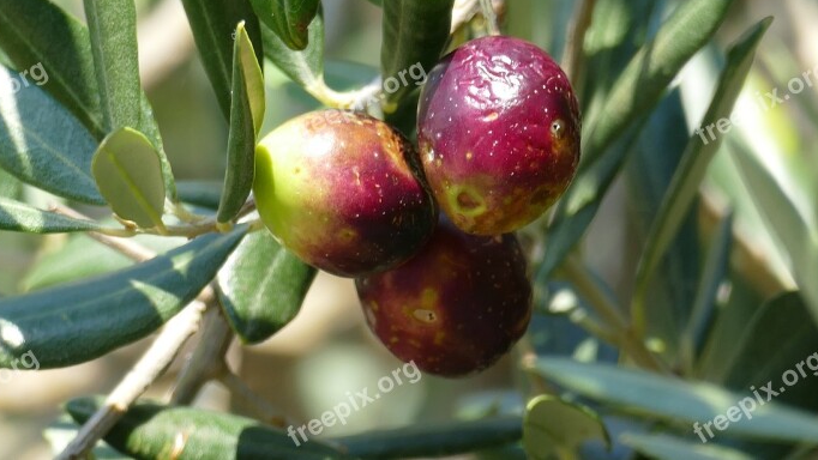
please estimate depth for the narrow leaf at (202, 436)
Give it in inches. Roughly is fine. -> 9 in
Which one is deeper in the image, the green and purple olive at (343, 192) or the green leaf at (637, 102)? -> the green leaf
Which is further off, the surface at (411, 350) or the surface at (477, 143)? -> the surface at (411, 350)
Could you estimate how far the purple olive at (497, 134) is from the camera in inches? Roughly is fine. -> 8 in
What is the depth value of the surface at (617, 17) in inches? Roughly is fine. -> 11 in
